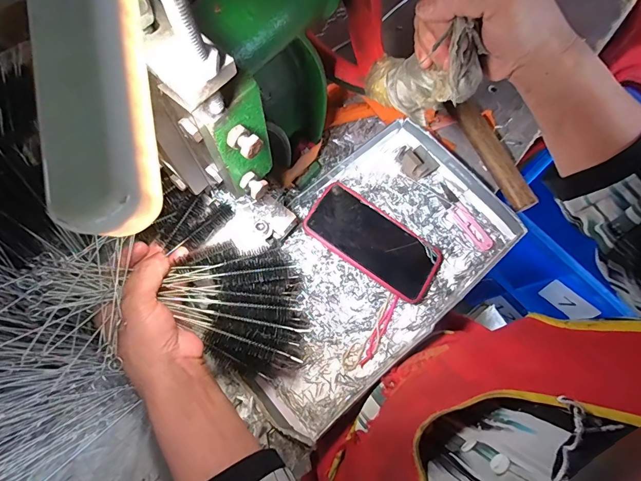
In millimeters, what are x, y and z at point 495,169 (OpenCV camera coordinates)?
(226, -91, 475)

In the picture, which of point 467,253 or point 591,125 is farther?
point 467,253

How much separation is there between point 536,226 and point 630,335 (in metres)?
0.51

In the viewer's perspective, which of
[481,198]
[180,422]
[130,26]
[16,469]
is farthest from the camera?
[481,198]

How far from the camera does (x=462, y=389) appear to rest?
0.957ft

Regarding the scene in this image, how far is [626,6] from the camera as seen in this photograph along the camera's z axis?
0.60m

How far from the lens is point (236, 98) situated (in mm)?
201

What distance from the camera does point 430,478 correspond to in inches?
10.34

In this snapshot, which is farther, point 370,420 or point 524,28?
point 370,420

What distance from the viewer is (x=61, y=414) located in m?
0.37

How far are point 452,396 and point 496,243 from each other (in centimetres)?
23.8

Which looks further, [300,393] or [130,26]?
[300,393]

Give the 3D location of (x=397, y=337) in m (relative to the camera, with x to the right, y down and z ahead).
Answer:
(0.089, 0.112, 0.425)

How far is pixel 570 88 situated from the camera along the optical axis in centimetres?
26.8

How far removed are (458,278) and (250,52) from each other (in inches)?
13.59

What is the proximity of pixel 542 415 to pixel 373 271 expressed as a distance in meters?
0.22

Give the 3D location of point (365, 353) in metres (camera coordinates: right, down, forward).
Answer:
(0.051, 0.127, 0.413)

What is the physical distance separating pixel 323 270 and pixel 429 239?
0.464ft

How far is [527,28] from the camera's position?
0.23 meters

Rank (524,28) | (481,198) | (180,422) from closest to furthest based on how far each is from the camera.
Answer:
(524,28)
(180,422)
(481,198)

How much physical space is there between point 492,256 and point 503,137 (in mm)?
181

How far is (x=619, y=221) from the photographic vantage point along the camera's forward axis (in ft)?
1.02

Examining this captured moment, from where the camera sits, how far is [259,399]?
0.38m
